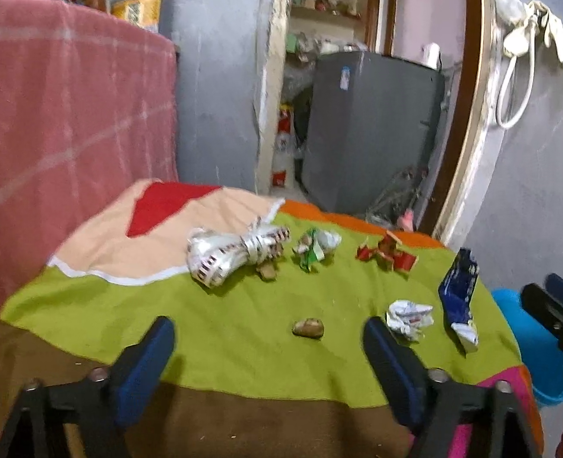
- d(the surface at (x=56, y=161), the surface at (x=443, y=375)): 26.6 cm
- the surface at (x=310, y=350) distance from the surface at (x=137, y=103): 36.3 cm
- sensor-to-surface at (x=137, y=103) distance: 29.8 cm
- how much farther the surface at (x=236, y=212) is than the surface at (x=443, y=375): 22.1 cm
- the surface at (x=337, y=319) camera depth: 20.1 cm
